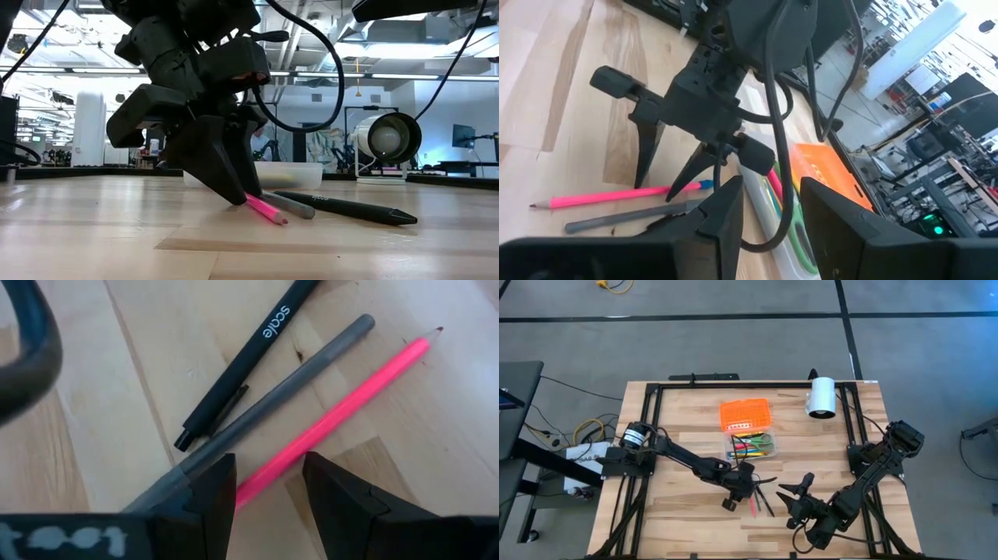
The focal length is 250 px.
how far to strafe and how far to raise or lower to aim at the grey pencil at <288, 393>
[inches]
0.2 inches to the right / 1.3 inches up.
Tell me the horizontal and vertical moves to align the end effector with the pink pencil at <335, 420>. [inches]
0.8 inches to the right / 1.0 inches up.
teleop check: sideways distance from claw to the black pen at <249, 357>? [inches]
0.4 inches to the left.
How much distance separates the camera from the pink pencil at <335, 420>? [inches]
3.6 inches.
